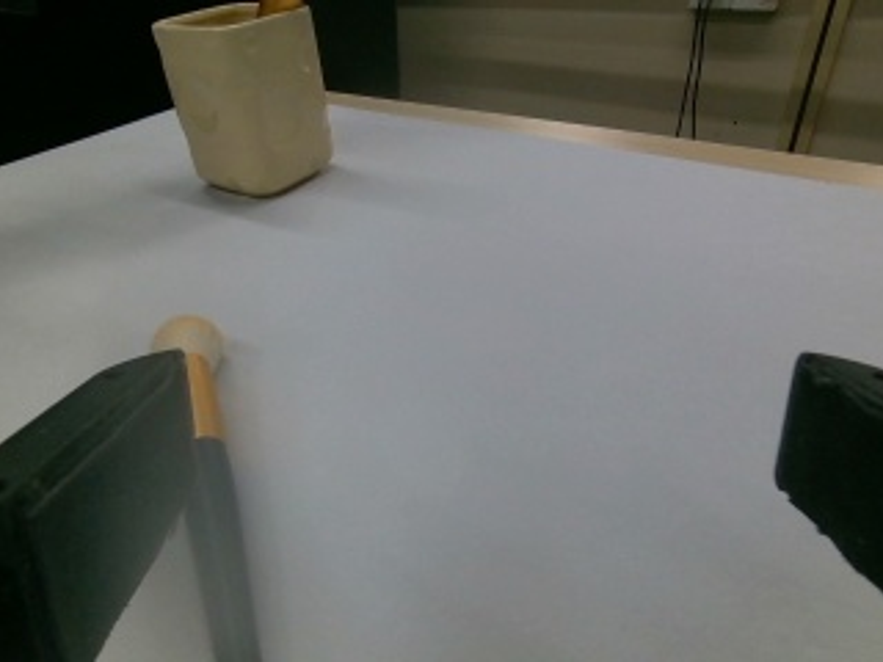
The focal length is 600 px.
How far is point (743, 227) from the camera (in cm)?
32.6
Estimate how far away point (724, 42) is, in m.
1.287
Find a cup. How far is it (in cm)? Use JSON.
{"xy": [241, 62], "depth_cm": 35.6}
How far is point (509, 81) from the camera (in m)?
1.594
